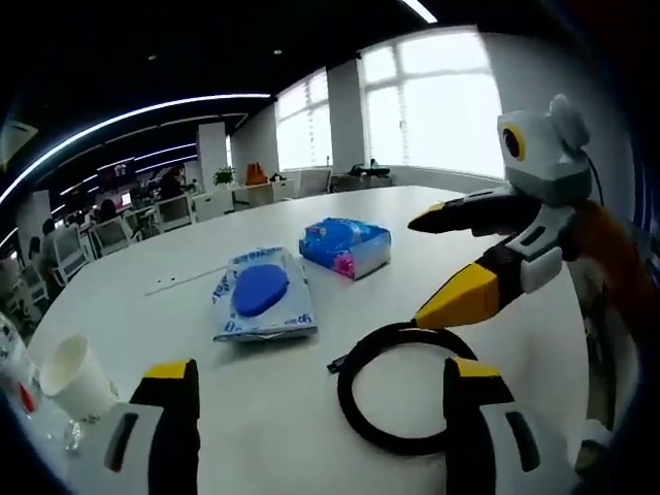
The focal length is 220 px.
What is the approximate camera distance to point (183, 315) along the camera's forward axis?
0.819 ft

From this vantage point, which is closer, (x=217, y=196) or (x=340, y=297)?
(x=340, y=297)

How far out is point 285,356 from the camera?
19.2cm

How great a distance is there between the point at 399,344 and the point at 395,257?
0.211 metres

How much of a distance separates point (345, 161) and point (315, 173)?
2.657ft

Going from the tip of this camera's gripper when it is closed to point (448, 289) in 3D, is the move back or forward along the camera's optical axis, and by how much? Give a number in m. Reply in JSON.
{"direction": "back", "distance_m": 0.024}

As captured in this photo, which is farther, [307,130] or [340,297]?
[307,130]

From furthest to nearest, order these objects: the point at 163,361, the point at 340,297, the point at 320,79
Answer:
the point at 320,79
the point at 340,297
the point at 163,361

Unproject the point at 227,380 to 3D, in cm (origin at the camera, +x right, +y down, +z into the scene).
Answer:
(-9.3, 11.1, 16.3)

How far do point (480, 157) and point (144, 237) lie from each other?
3633 mm

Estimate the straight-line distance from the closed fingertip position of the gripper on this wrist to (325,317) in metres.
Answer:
0.122

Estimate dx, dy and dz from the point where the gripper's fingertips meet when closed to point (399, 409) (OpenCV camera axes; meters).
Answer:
(0.056, 0.064, 0.006)

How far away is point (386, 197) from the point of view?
1.000 meters

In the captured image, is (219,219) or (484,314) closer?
(484,314)

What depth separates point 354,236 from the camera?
0.319 metres

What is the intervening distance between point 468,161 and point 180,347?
2.448 meters

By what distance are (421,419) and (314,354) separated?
0.116 metres

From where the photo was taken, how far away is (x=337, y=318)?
0.794 feet

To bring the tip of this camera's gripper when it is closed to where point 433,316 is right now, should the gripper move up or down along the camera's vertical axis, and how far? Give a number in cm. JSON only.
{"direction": "up", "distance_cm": 2.2}

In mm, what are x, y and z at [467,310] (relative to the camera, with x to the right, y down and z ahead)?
(70, 26, 91)

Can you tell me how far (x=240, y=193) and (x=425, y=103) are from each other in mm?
2504

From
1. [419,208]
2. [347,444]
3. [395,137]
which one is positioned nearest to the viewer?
[347,444]

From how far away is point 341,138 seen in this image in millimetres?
2855

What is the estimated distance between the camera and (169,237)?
2.121ft

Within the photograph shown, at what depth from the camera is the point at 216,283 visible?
329 mm

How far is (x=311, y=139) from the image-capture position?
3.505 meters

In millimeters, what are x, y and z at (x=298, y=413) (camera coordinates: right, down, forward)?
(-23, 118, 136)
